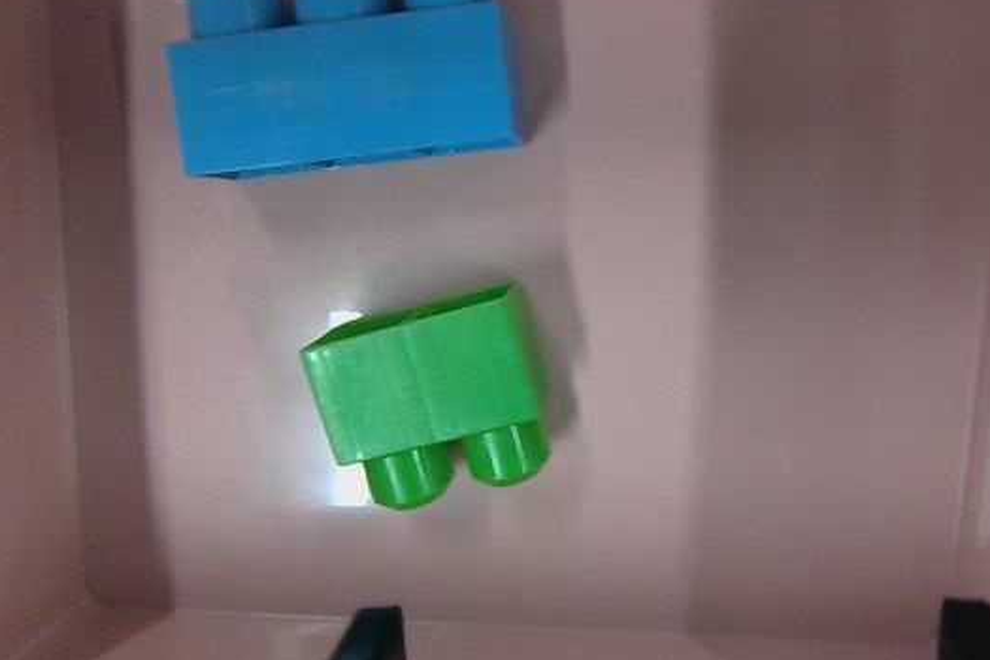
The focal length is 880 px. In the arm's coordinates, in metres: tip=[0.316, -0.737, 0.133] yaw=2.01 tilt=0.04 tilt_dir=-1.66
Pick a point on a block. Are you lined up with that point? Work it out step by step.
Block: at (364, 82)
Spot straight below the gripper: (654, 445)
Offset right in the picture: about -0.079 m
Offset up in the picture: about 0.114 m
Picture right, in the arm's axes = (cos(yaw), sin(yaw)) = (cos(2.01), sin(2.01)) = (-0.425, 0.905)
Picture up, in the arm's axes = (-sin(yaw), cos(yaw)) = (-0.905, -0.425)
Move = offset right * picture right + offset up * picture up = -0.079 * (-0.425, 0.905) + 0.114 * (-0.905, -0.425) = (-0.070, -0.120) m
Target = tip + move = (0.316, -0.737) + (-0.070, -0.120) = (0.246, -0.857) m
Length of the move = sqrt((-0.070)^2 + (-0.120)^2) = 0.139 m
Lined up (within 0.02 m)? 0.139 >= 0.02, so no
